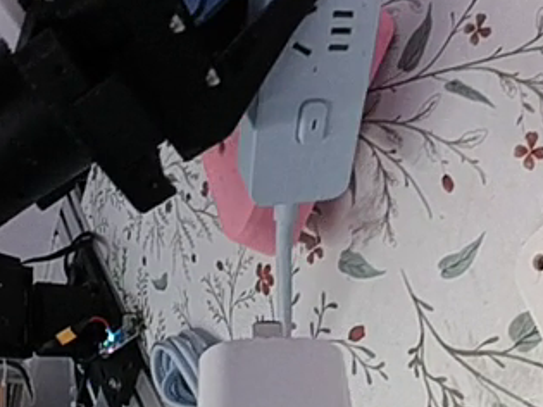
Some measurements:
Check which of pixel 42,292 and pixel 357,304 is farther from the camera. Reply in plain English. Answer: Pixel 42,292 is the farther one.
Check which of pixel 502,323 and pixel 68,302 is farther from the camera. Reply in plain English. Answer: Pixel 68,302 is the farther one.
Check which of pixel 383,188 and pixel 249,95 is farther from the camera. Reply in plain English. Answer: Pixel 383,188 is the farther one.
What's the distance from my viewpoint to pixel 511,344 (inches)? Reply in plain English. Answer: Depth: 8.2 inches.
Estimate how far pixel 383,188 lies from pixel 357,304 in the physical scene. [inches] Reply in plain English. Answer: That's roughly 2.2 inches.
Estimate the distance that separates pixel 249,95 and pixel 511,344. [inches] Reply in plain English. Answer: Just about 5.3 inches.
